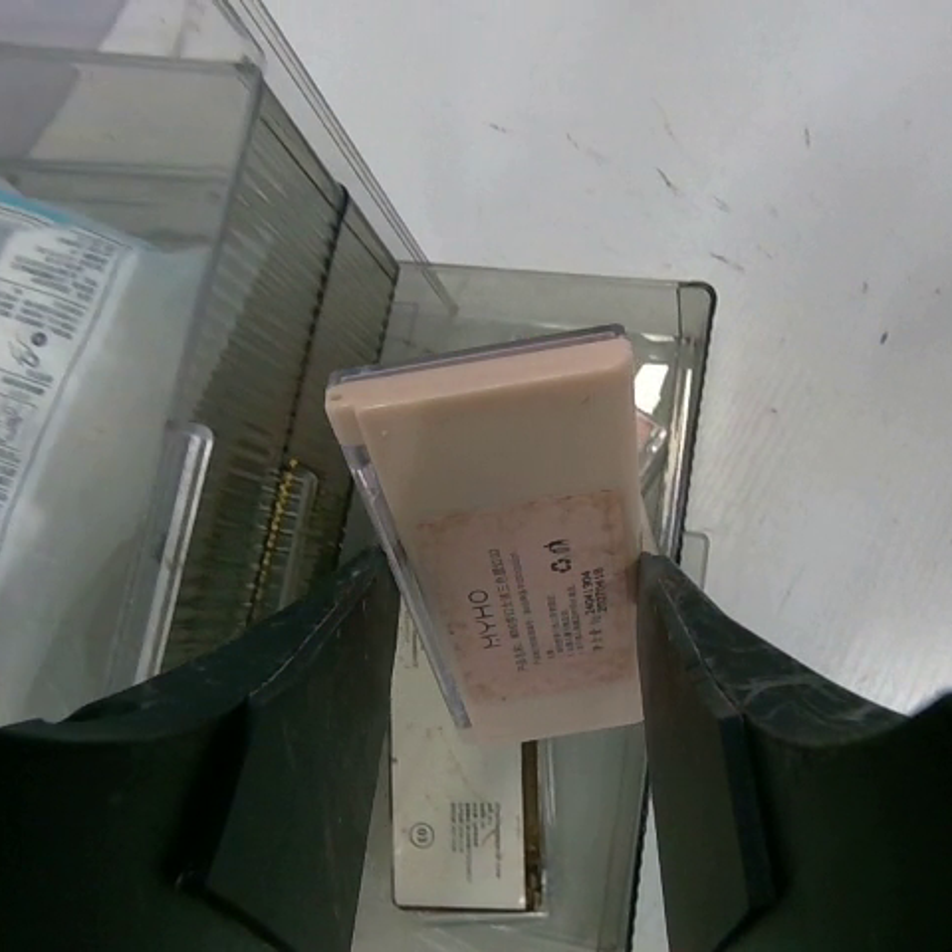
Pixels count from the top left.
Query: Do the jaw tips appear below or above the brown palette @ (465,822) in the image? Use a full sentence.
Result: In the image, the jaw tips are above the brown palette @ (465,822).
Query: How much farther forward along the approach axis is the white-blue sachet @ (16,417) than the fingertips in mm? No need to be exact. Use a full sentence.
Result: Projected onto the approach axis, the distance from the fingertips to the white-blue sachet @ (16,417) comes to 41 mm.
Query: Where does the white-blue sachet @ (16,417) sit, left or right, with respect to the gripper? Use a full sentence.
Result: Horizontally, the white-blue sachet @ (16,417) is offset from the gripper to the left.
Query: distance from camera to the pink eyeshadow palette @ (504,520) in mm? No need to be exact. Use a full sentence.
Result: The pink eyeshadow palette @ (504,520) has a depth from the camera of 131 mm.
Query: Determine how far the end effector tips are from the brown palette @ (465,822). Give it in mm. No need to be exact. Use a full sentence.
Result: The Euclidean distance from the gripper fingertips to the brown palette @ (465,822) is 151 mm.
